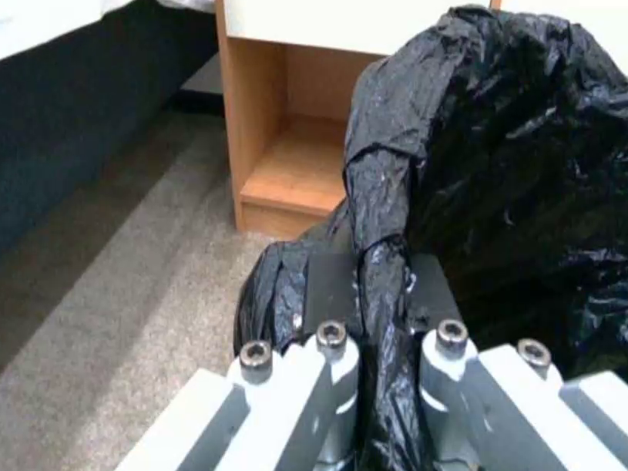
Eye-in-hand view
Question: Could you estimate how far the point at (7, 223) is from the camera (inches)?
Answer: 16 inches

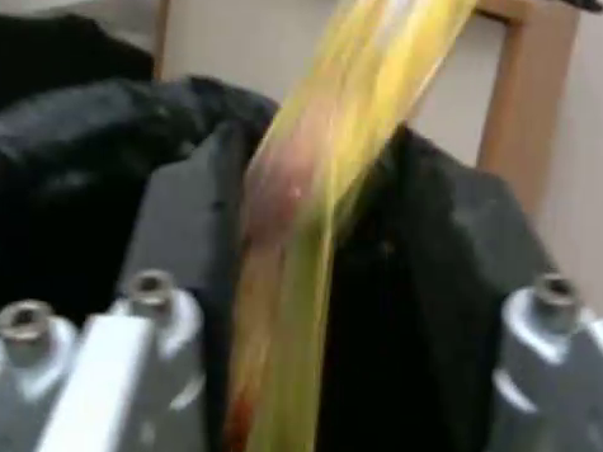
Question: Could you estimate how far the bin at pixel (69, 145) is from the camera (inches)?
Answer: 7 inches

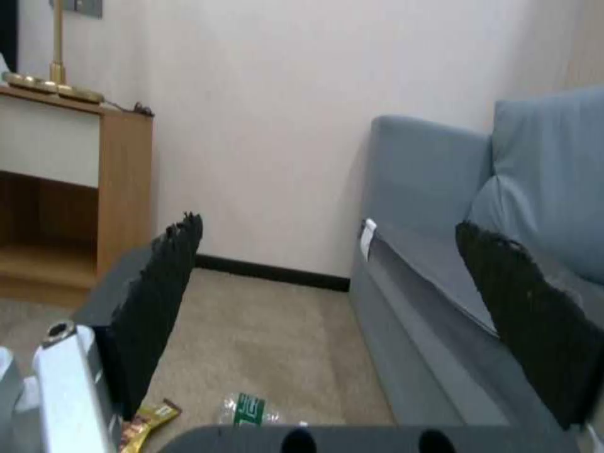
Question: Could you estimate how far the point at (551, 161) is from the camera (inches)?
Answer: 36 inches

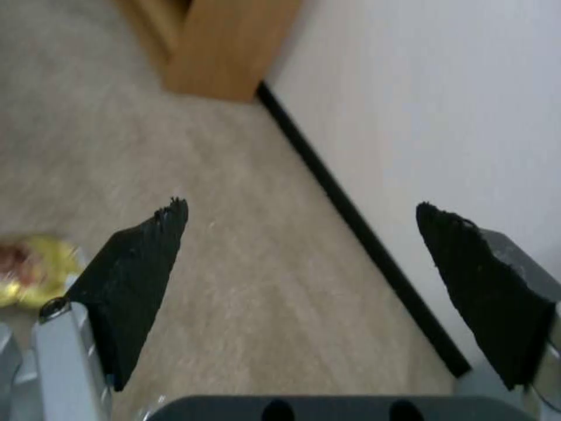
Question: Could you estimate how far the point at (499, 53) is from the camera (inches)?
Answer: 26 inches

